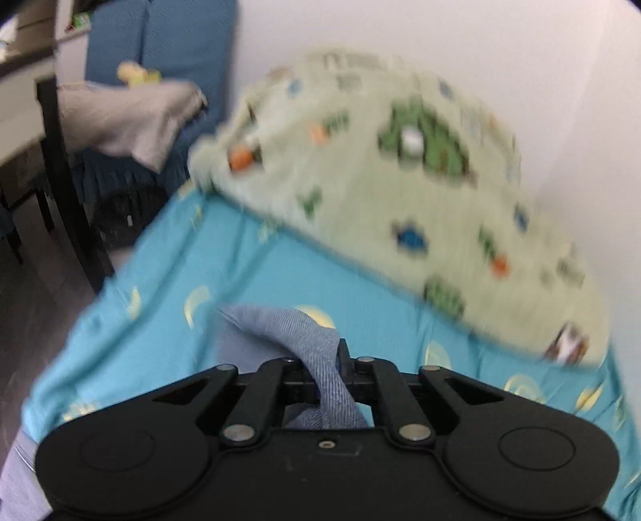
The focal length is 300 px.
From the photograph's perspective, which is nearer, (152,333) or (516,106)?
(152,333)

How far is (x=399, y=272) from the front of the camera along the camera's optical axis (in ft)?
1.335

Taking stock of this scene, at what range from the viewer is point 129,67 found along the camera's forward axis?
2.055 ft

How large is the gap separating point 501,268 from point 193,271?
1.508 feet

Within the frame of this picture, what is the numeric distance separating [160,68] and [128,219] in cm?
55.3

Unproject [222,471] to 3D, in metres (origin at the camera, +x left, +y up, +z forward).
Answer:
(0.021, -0.039, 0.048)

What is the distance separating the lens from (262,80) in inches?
31.99

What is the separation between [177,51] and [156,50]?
0.285ft

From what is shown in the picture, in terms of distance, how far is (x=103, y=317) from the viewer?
28.6 centimetres

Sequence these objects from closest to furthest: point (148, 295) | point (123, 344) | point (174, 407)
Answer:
point (174, 407) < point (123, 344) < point (148, 295)

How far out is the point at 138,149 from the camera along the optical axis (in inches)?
21.00

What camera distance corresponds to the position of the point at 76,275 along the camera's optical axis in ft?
2.372

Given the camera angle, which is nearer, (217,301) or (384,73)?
(217,301)

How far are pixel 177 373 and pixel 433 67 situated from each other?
0.986 metres

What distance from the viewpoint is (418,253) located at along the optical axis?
0.409 meters

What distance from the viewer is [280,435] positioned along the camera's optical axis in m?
0.060

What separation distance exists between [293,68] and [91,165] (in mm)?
670

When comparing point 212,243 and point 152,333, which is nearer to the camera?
point 152,333

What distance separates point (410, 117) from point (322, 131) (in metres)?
0.161

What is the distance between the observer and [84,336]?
0.837ft

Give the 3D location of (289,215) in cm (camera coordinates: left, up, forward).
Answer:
(5.6, 8.7, 43.0)

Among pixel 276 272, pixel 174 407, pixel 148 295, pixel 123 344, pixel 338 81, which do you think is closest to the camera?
pixel 174 407

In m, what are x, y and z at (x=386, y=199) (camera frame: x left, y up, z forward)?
(-0.085, 0.110, 0.423)
